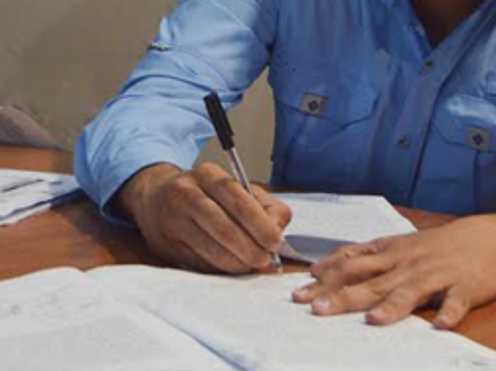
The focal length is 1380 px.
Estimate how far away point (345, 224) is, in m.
1.406
